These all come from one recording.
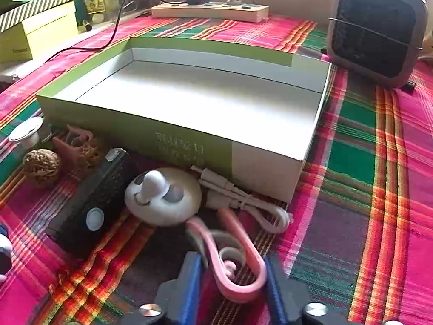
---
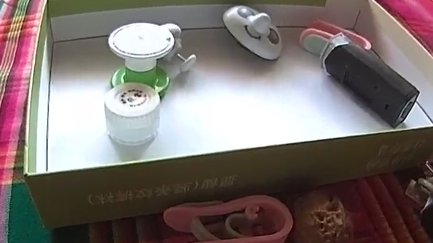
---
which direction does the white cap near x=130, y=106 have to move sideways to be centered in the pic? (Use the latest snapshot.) Right
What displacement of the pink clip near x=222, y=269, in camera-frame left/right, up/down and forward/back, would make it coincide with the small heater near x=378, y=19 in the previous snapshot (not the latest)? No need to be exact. Right: 7 in, up: 9 in, forward: 4 in
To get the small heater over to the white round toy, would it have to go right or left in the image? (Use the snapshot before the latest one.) Left
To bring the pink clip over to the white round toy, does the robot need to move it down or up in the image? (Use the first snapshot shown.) Up
